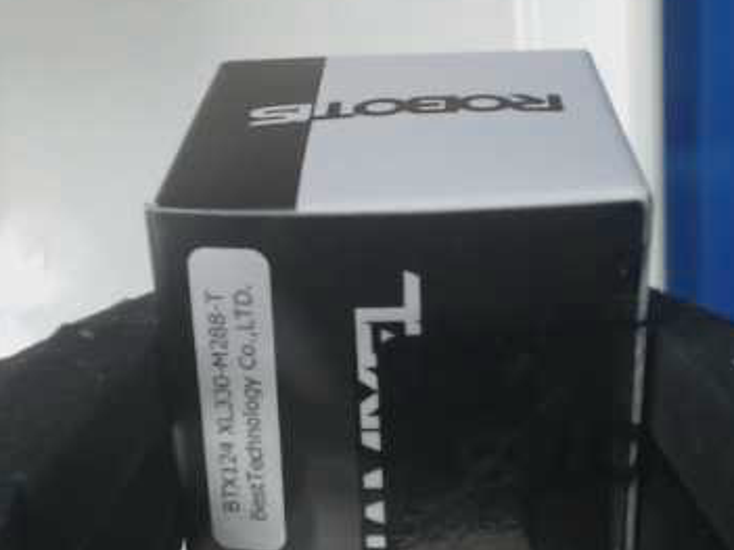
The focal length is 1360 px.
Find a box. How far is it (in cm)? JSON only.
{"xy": [400, 239], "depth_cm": 12.4}
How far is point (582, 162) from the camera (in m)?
0.131
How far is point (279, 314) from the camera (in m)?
0.128
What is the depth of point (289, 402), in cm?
13.1
